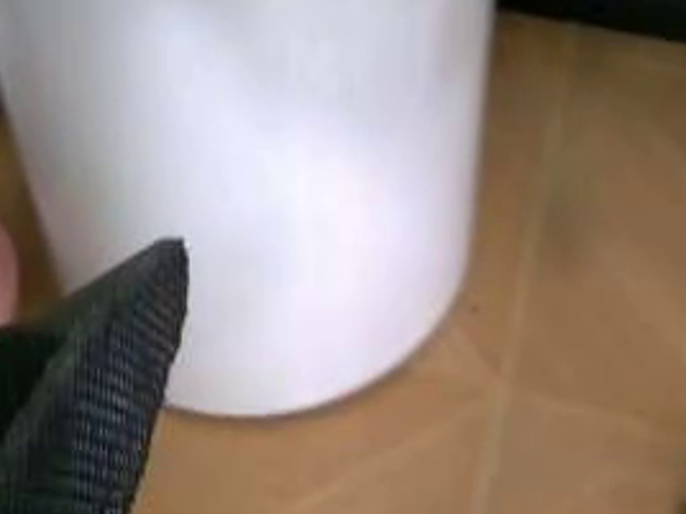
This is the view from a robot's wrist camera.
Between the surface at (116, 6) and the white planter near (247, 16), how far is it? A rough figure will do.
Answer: 7 cm
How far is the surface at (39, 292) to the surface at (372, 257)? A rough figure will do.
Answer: 31 cm
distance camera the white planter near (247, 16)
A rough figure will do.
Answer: 47 cm
